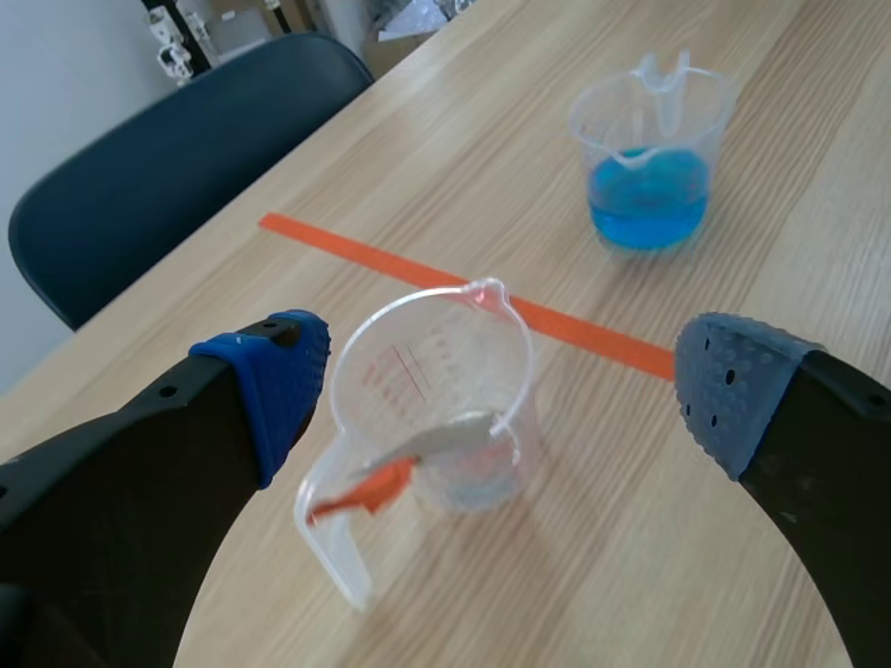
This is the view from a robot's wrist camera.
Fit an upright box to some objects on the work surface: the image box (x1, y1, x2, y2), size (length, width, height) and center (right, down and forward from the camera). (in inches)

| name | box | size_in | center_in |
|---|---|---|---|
| clear plastic measuring cup | [295, 278, 540, 607] | [5.0, 3.4, 3.5] | [-0.5, 2.0, 10.6] |

